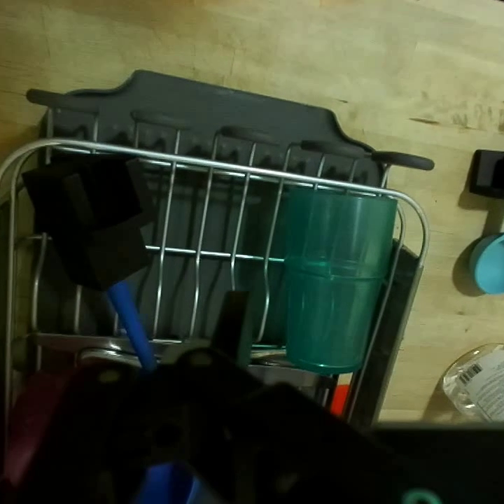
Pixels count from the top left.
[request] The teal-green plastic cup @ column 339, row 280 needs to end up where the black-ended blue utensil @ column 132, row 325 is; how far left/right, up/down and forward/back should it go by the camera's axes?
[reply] left 157 millimetres, down 35 millimetres, forward 12 millimetres
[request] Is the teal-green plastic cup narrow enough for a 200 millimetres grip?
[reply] yes
